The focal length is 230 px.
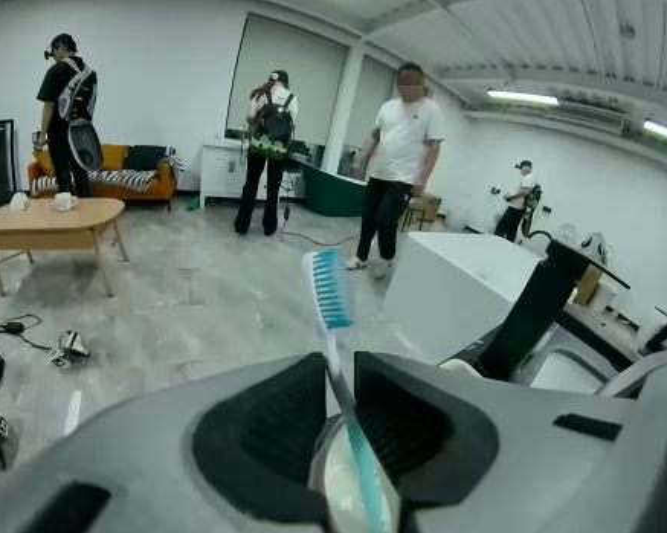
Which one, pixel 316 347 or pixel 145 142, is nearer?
pixel 316 347

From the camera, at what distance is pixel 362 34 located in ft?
7.512

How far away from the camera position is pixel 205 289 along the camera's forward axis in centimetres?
134.3

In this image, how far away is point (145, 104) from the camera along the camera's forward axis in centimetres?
188.5

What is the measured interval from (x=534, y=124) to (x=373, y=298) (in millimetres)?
4421

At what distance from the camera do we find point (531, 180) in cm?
264.8

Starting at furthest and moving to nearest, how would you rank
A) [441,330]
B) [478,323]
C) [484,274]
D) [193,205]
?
[193,205] > [484,274] > [441,330] > [478,323]

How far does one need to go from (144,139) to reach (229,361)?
9.469 ft

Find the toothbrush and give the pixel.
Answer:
(327,290)

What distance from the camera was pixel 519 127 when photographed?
3.309m

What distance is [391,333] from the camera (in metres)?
1.425

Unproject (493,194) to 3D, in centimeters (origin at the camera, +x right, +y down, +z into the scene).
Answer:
(333.3, -142.8, 406.3)

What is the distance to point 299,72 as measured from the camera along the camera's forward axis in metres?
2.574

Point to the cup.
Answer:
[341, 516]

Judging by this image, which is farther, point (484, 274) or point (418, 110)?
point (484, 274)

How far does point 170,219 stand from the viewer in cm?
200.9

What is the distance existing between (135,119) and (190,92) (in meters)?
0.750

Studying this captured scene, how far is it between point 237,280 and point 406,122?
1.597 m

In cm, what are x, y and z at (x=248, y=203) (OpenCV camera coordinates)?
(-77.7, -55.8, 196.9)
